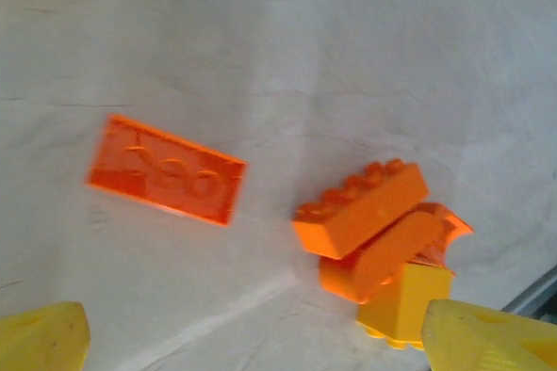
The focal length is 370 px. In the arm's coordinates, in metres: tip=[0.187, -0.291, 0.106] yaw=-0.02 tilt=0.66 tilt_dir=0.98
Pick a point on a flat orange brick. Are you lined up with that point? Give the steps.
Flat orange brick: pixel (164, 181)
Spot straight below the gripper: (182, 271)
Gap right in the picture ≈ -0.011 m
Gap up in the picture ≈ 0.041 m
Picture right, in the arm's axes = (cos(yaw), sin(yaw)) = (cos(-0.02), sin(-0.02)) = (1.000, -0.020)
Picture up, in the arm's axes = (-sin(yaw), cos(yaw)) = (0.020, 1.000)
Move = gap right × picture right + gap up × picture up = -0.011 × (1.000, -0.020) + 0.041 × (0.020, 1.000) = (-0.010, 0.041) m
New position = tip + move = (0.187, -0.291) + (-0.010, 0.041) = (0.177, -0.250) m
Length of the move = √((-0.010)² + 0.041²) = 0.042 m
Lined up (within 0.02 m)? 0.042 ≥ 0.02, so no
